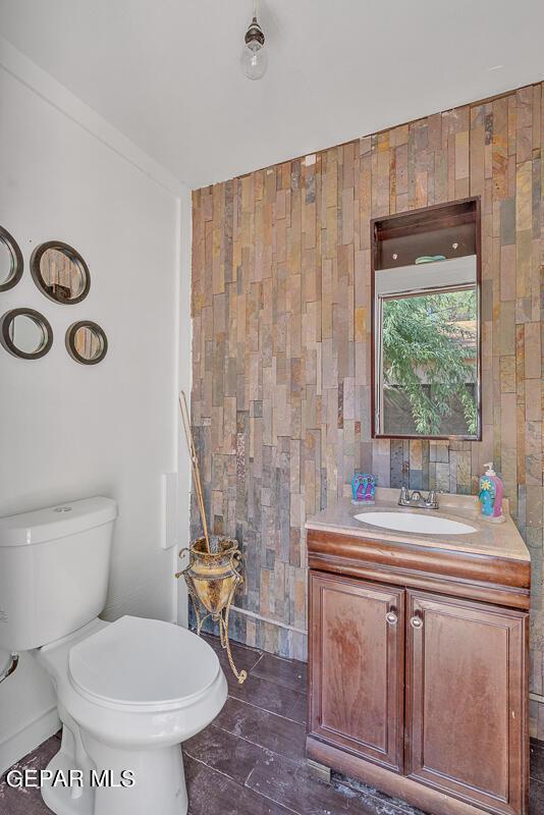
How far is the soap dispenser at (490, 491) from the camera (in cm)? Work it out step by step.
Endpoints: (490, 462), (490, 520)
True size ≈ 21.3 cm
Size in pixels = 520 − 462 = 58 px
Focal length ≈ 410 px
Distance from the camera = focal length × true size / size in pixels = 410 × 21.3 / 58 = 150.6 cm
